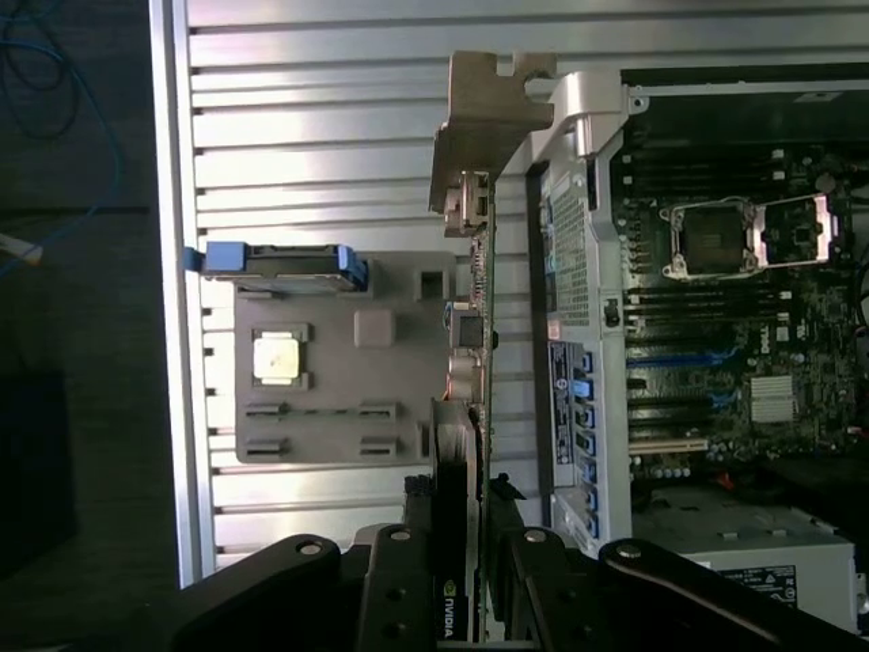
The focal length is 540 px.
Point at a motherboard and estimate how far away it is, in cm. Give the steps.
Location: (735, 234)
Endpoints: (732, 146), (739, 464)
Apparent size = sqrt((739 - 732)^2 + (464 - 146)^2) = 318 px
Real size ≈ 30.5 cm
Depth = focal length * real size / apparent size = 540 * 30.5 / 318 = 51.8 cm
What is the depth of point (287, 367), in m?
0.500
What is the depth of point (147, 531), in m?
1.341
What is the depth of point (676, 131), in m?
0.462
